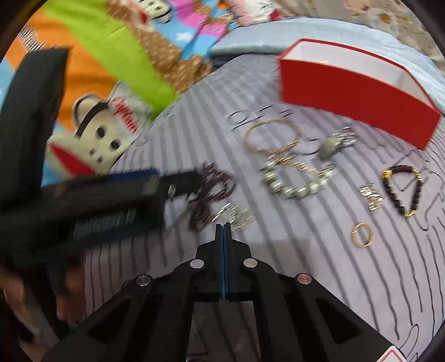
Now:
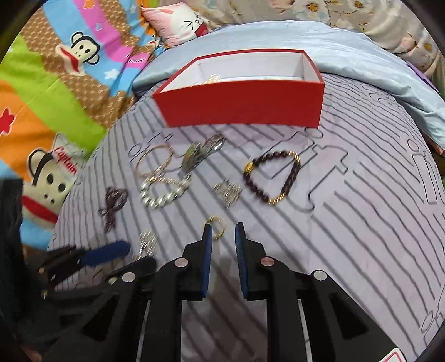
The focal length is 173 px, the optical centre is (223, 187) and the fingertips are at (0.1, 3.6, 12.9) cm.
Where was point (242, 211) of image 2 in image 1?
[385, 221]
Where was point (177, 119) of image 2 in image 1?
[298, 95]
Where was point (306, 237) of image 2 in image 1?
[423, 254]
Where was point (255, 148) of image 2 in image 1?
[387, 156]
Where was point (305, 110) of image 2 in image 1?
[419, 131]
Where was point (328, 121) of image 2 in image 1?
[429, 148]
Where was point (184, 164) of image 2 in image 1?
[325, 152]
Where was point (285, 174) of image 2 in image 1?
[411, 190]
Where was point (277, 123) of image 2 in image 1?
[395, 135]
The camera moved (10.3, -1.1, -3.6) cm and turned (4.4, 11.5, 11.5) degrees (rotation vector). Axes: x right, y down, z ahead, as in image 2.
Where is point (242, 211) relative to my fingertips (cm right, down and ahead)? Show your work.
In image 1: (385, 221)
Lens distortion: too large to triangulate
Estimated depth ≈ 15.7 cm
Right of the camera = (x − centre x) × depth / focal length = (242 − 223) × 15.7 / 173 = 1.7 cm
Down from the camera = (y − centre y) × depth / focal length = (211 − 187) × 15.7 / 173 = 2.2 cm
From the fingertips = (right, down, depth) − fingertips = (1.7, 2.2, 15.7) − (0.1, 3.6, 12.9) = (1.6, -1.4, 2.8) cm
Between the fingers? no
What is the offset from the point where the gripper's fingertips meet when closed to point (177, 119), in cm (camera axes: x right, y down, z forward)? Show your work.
In image 1: (298, 95)
Lens distortion: too large to triangulate
Estimated depth ≈ 23.9 cm
Right of the camera ≈ -6.9 cm
Down from the camera ≈ -10.2 cm
From the fingertips = (right, down, depth) − fingertips = (-6.9, -10.2, 23.9) − (0.1, 3.6, 12.9) = (-7.0, -13.8, 11.0) cm
Between the fingers? no
